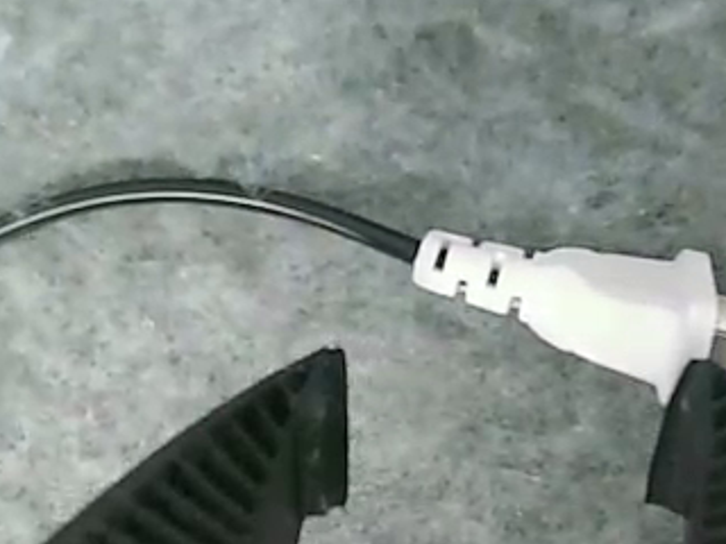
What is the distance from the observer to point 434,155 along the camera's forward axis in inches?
5.38

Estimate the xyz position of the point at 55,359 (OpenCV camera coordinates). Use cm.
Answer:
(-4.5, 1.3, 15.4)

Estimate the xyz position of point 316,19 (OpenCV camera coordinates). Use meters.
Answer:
(-0.006, -0.033, 0.132)

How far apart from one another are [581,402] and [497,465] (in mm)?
16

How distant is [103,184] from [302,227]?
2.8cm

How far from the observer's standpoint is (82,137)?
0.141 metres

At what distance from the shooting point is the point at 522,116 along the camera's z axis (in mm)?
134

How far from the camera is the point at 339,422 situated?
0.118m

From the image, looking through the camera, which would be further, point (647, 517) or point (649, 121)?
point (647, 517)

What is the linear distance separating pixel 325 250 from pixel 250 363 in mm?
21

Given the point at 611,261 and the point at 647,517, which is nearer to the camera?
the point at 611,261

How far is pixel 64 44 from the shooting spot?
0.137m

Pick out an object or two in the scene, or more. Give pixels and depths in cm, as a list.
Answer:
- white plug (595, 304): 12.8 cm

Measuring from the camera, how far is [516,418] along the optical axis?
0.492ft

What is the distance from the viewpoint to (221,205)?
0.467 feet

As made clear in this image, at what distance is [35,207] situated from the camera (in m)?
0.145

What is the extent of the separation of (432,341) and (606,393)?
27 mm
